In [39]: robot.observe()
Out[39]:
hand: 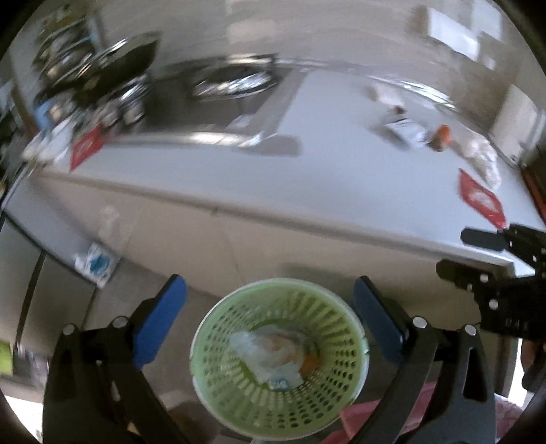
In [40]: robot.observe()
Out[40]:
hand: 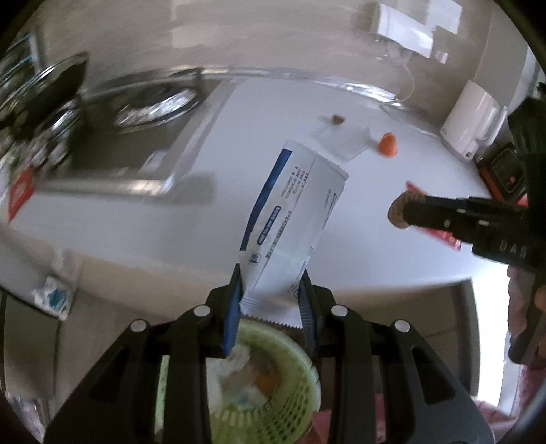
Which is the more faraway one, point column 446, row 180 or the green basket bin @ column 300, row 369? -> point column 446, row 180
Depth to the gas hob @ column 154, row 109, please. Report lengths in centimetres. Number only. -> 31.3
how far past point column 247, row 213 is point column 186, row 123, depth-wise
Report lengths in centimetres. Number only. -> 9.0
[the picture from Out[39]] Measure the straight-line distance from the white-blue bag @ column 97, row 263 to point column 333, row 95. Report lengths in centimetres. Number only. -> 136.2
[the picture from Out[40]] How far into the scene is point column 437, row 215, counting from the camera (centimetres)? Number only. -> 11.3
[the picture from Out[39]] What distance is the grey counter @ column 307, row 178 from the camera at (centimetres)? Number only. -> 23.5
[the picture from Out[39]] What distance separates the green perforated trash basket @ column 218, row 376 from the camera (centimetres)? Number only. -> 29.9
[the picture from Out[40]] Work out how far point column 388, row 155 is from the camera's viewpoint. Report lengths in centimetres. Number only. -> 32.8
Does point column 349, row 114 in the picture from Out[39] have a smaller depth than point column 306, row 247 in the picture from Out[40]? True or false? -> false
